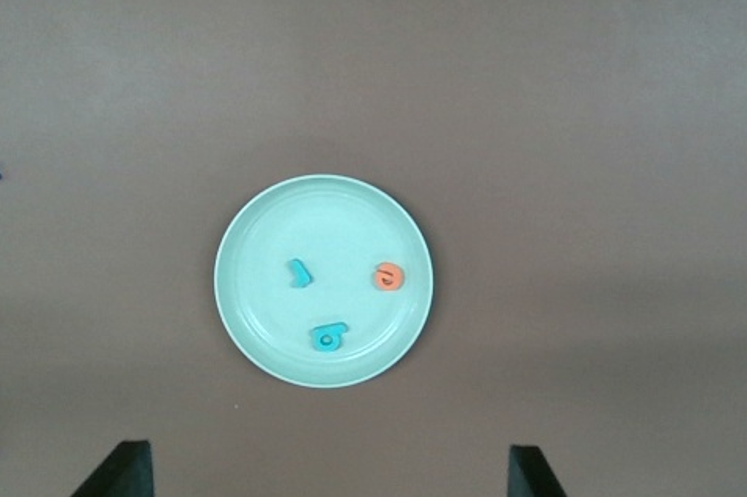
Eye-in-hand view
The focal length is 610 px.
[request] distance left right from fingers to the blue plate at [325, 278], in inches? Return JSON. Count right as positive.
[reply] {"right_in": -1.3}
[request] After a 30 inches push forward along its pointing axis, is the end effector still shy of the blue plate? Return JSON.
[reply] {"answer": false}
